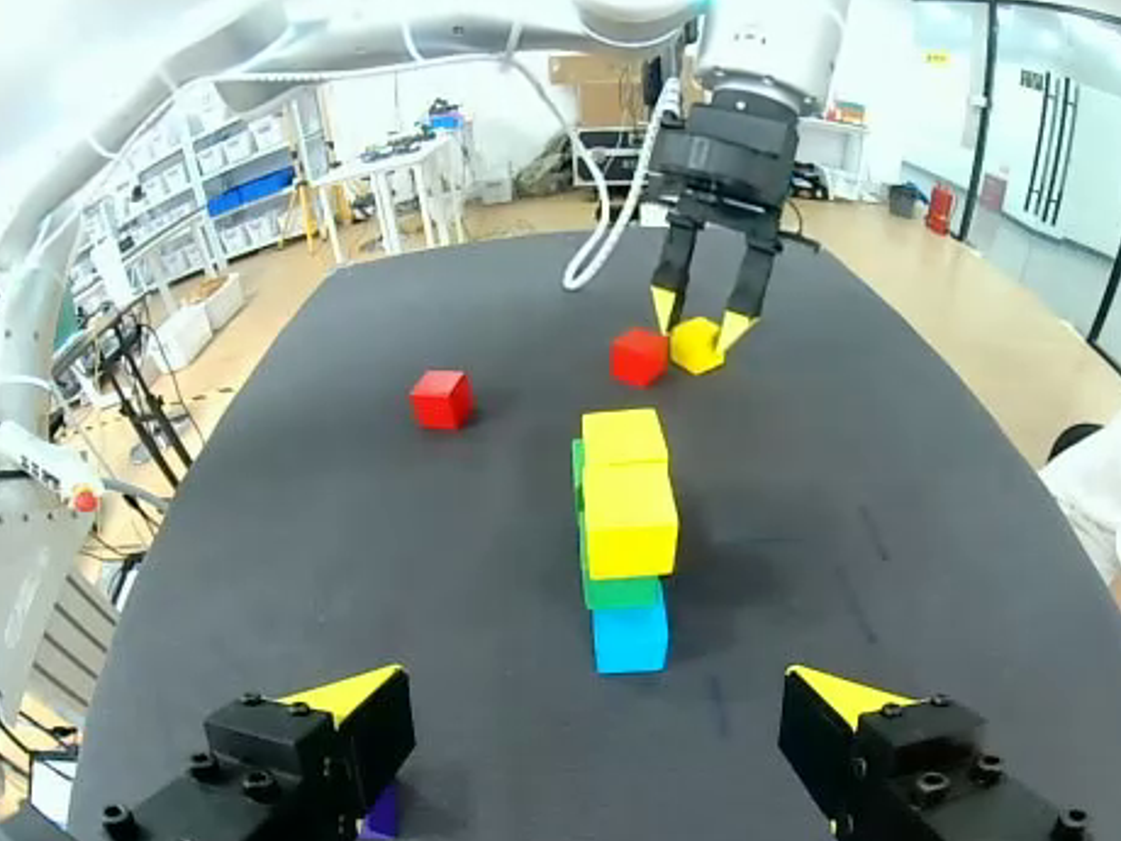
To grasp the yellow cube near column 629, row 500, the gripper must open about 3.0cm.
Between the yellow cube near column 629, row 500 and the red cube near column 439, row 400, the one closer to the camera is the yellow cube.
